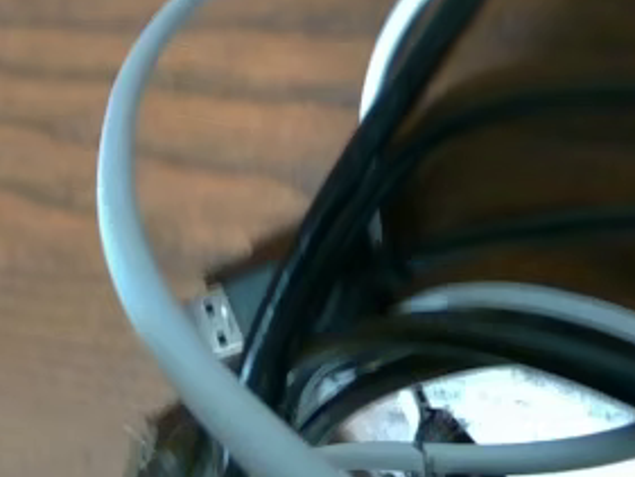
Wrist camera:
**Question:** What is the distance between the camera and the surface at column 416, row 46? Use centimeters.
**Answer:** It's about 11.2 centimeters away.

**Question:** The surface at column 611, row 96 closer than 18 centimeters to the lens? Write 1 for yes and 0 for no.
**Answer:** 1

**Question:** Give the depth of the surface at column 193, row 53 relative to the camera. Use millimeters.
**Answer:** It's 131 millimeters away.

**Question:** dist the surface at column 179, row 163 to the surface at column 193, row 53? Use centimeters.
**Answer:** That's roughly 2.1 centimeters.

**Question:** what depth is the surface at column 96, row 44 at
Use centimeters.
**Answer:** Roughly 14.1 centimeters.

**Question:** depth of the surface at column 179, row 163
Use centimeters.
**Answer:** 13.8 centimeters.

